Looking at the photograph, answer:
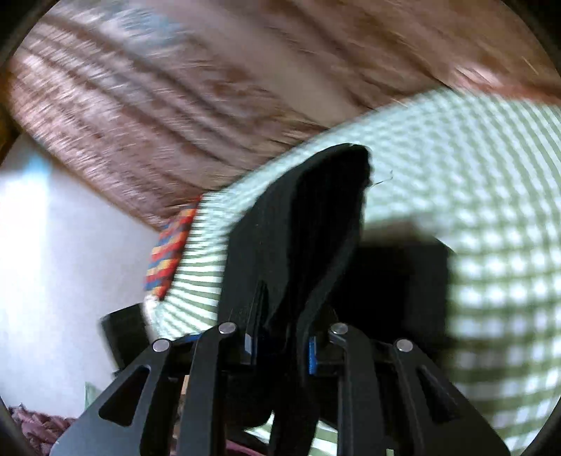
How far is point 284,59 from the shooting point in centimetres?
27.8

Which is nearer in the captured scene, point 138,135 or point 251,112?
point 251,112

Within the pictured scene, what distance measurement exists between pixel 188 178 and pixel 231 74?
43.4 cm

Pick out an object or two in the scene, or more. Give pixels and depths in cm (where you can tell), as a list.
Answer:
- black pants [316, 225]
- checked sheet [473, 210]
- striped multicoloured cloth [168, 253]: 70.5 cm

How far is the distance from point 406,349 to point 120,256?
6.748 ft

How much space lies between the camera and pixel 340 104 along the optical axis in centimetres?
36.8

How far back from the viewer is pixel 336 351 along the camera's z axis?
71mm

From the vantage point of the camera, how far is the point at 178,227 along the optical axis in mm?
752

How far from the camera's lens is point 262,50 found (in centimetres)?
26.1

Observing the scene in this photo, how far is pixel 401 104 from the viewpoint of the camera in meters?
0.294

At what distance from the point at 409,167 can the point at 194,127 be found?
0.486 meters

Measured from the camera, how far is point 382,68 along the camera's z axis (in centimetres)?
27.2

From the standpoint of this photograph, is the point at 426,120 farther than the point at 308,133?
No

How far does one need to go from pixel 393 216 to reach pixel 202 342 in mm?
244

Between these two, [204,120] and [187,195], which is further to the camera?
[187,195]

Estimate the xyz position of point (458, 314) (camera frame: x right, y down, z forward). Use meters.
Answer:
(0.160, 0.072, 0.134)

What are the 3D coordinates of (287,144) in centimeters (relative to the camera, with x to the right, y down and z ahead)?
(1.7, -22.7, 50.8)

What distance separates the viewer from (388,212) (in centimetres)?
24.4
